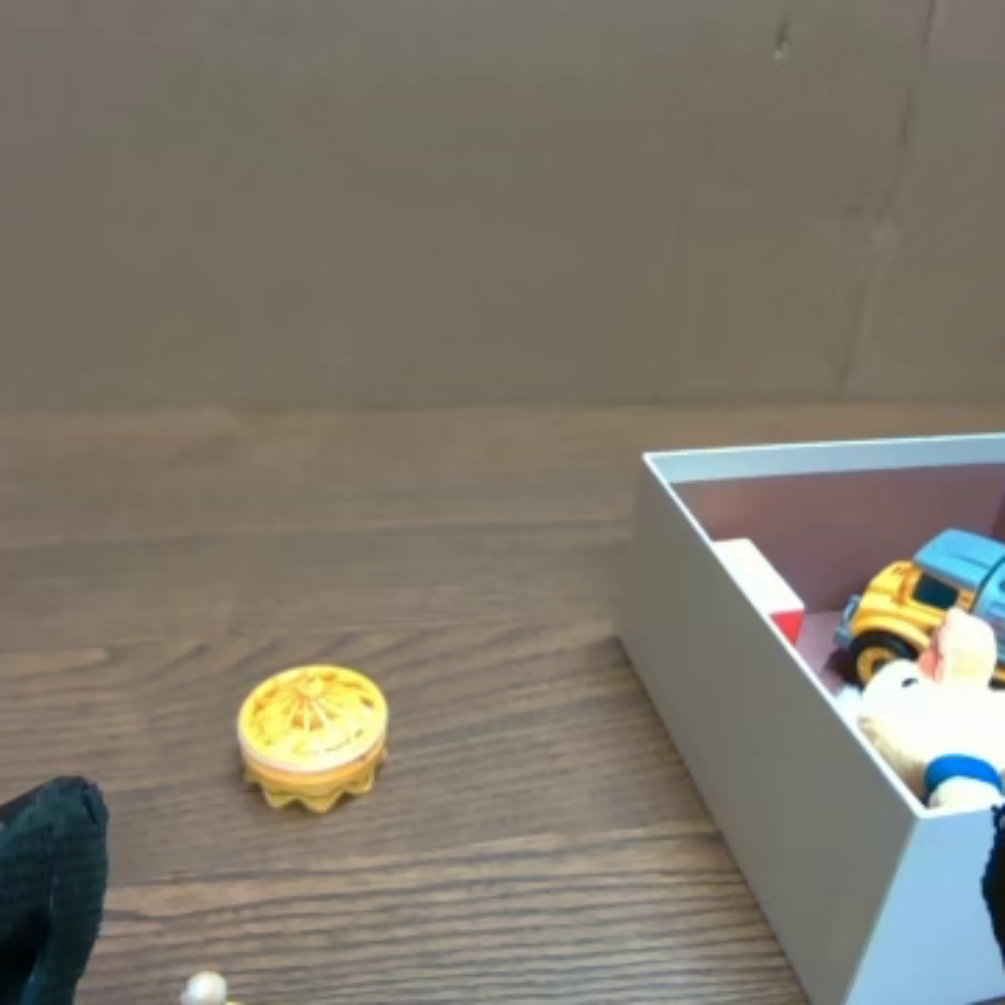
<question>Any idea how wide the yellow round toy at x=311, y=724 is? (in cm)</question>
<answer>4.9 cm.</answer>
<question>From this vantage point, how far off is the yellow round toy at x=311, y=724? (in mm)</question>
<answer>315 mm.</answer>
